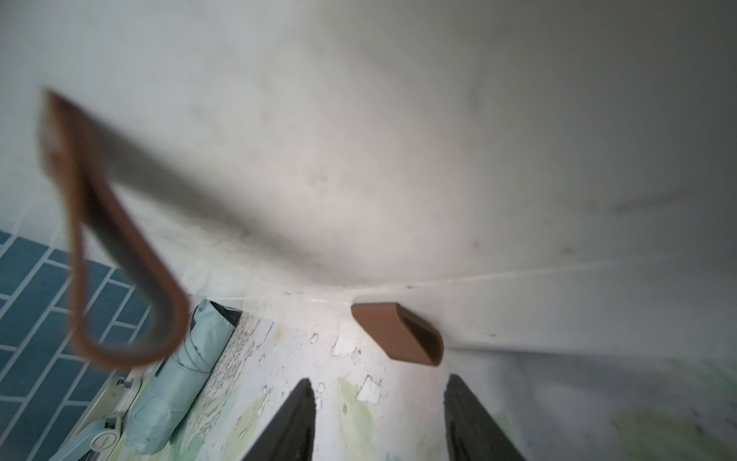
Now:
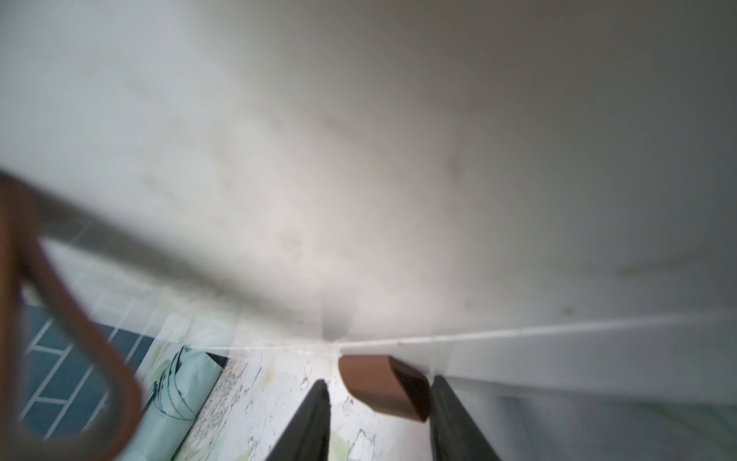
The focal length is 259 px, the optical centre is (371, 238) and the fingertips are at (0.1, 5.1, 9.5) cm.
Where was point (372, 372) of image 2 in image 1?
[382, 319]
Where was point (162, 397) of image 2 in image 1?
[179, 352]
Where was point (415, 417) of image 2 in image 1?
[422, 359]
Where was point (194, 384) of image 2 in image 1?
[209, 341]
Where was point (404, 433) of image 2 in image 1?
[408, 376]
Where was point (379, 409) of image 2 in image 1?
[388, 349]
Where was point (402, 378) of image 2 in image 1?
[409, 325]
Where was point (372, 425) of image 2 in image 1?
[378, 371]
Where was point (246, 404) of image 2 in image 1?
[259, 357]
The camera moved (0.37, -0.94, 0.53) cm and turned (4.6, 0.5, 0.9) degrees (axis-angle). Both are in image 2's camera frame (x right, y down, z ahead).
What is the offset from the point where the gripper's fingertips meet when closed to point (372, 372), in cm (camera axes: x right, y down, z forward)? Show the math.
In image 1: (382, 319)
Lens distortion: small, but non-square pixels can throw off triangulation
Estimated depth ≈ 9.2 cm
Right of the camera ≈ 0.0 cm
Down from the camera ≈ 4.4 cm
Offset = (right, down, depth) - fingertips = (0.0, 4.4, 9.2) - (0.1, 5.1, 9.5) = (-0.1, -0.7, -0.3) cm
Between the fingers? yes
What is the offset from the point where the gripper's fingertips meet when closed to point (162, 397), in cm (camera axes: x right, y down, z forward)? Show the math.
In image 1: (179, 352)
Lens distortion: small, but non-square pixels can throw off triangulation
Estimated depth ≈ 23.8 cm
Right of the camera ≈ -19.4 cm
Down from the camera ≈ 13.6 cm
Offset = (right, down, depth) - fingertips = (-19.4, 13.6, 23.8) - (0.1, 5.1, 9.5) = (-19.5, 8.5, 14.3) cm
Between the fingers? no
